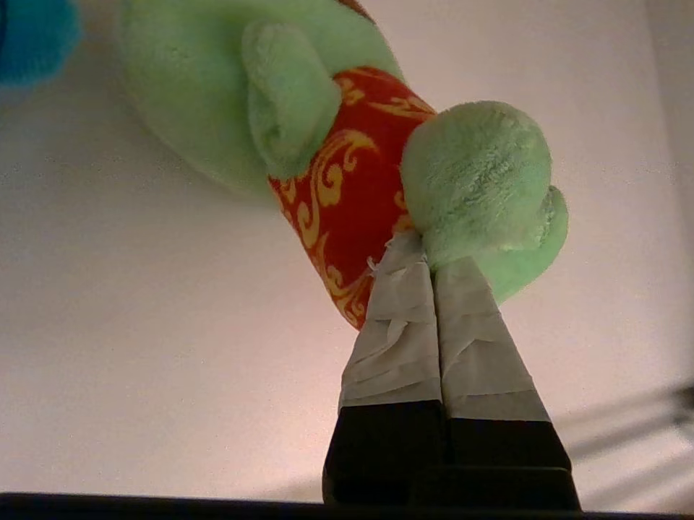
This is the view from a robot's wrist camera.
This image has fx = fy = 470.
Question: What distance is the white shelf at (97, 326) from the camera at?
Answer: 21.4 cm

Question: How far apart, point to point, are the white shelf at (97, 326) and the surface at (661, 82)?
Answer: 60.6 cm

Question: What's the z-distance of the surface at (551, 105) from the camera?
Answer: 42.3 cm

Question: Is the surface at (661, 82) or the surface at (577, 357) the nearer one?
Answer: the surface at (577, 357)

